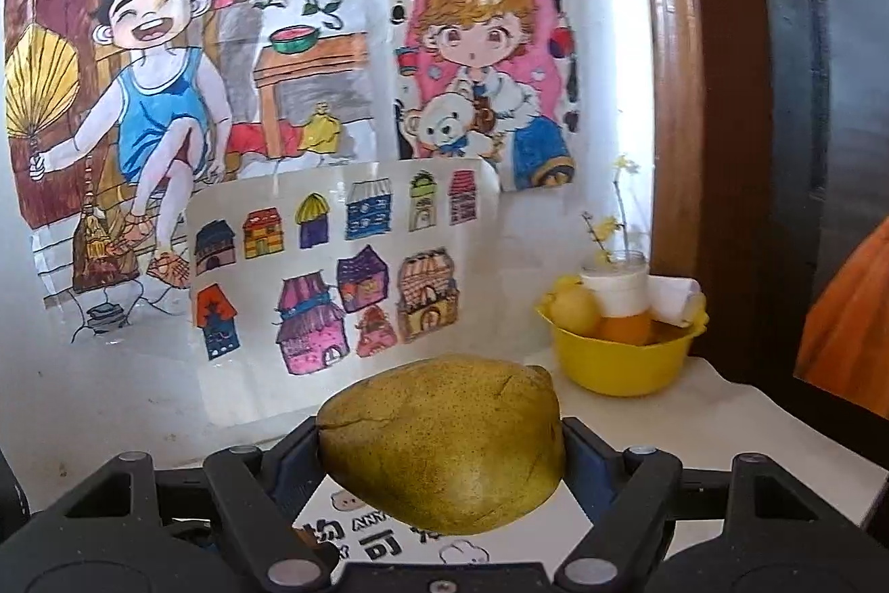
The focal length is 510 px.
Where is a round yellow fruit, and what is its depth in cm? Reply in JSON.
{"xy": [574, 310], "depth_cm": 54.8}
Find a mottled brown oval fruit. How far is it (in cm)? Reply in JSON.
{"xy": [450, 445], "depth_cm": 11.0}
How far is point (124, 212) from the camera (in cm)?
40.7
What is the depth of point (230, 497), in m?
0.074
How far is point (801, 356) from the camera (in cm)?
69.2
